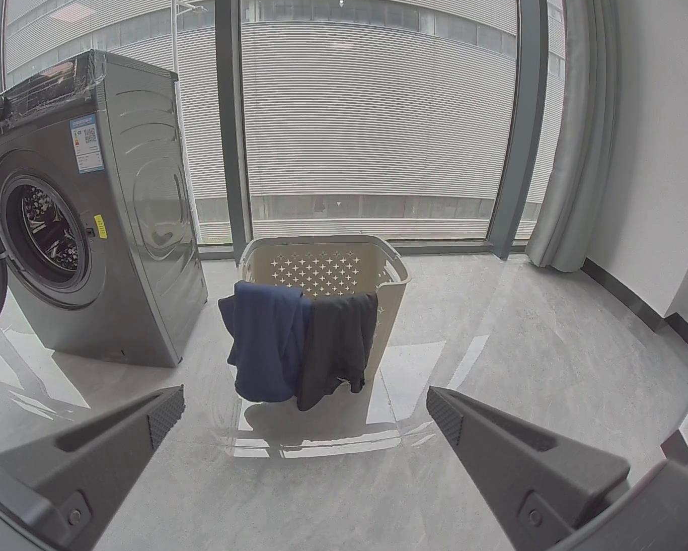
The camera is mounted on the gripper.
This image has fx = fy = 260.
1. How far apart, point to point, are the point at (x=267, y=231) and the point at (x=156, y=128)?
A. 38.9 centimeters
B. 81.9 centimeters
B
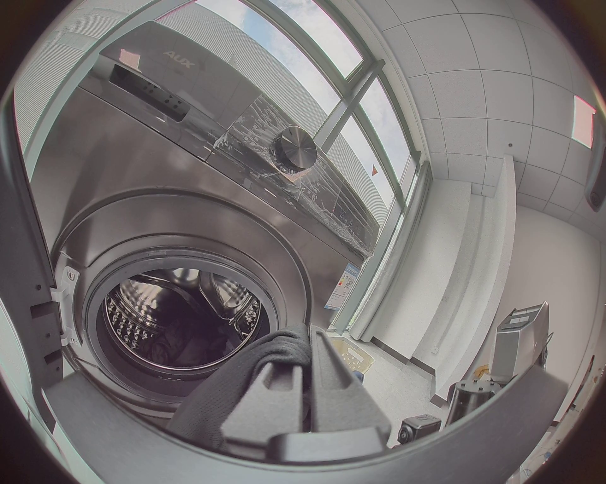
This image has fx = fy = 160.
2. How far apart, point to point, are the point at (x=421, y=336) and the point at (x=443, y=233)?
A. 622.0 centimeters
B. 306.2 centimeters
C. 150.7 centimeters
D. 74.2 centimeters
C
